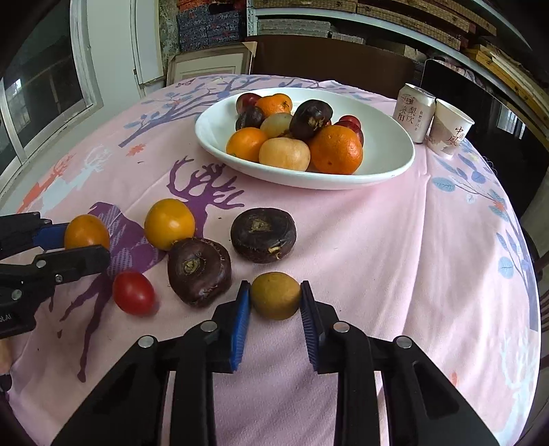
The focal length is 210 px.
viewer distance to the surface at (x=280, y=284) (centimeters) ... 11.0
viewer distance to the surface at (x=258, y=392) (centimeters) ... 9.1
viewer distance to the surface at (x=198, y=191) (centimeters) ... 18.1
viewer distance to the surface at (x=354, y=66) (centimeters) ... 72.4
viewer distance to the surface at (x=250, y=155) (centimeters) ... 16.9
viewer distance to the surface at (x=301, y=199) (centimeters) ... 17.5
